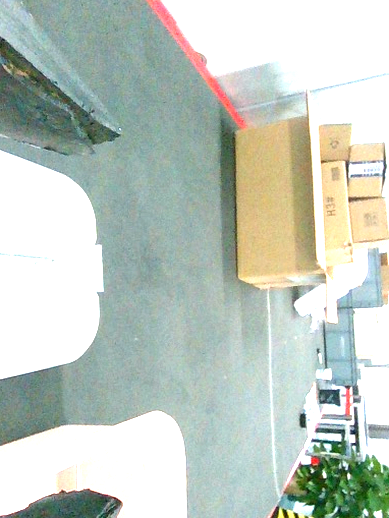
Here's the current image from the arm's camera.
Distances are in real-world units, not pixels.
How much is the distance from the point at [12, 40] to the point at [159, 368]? About 704 millimeters.
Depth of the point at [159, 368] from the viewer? The depth is 730 millimeters.
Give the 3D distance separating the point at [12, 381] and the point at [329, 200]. Close to 951 millimeters.
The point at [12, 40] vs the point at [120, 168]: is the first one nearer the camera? Yes.
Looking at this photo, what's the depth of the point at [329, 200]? Its depth is about 1139 millimeters.
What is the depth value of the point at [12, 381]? Looks like 438 millimeters.
